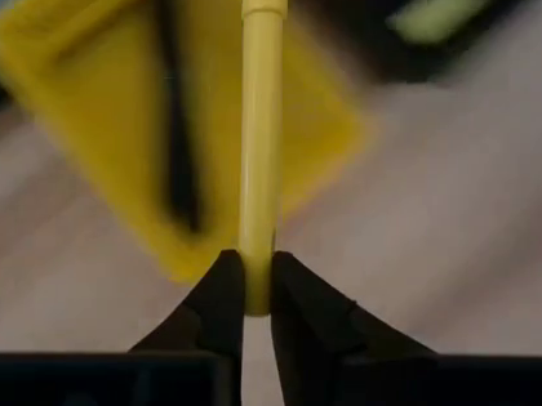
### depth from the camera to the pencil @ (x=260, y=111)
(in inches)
3.9 inches, roughly.

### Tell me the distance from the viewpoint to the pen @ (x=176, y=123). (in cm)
21.7 centimetres, roughly.

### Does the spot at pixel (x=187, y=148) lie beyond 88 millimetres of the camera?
yes

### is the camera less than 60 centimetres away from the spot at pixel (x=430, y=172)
yes

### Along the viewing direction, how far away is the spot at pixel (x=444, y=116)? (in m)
Maybe 0.267 metres.

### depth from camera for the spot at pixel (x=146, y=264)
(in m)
The spot at pixel (x=146, y=264) sits about 0.230 metres away.

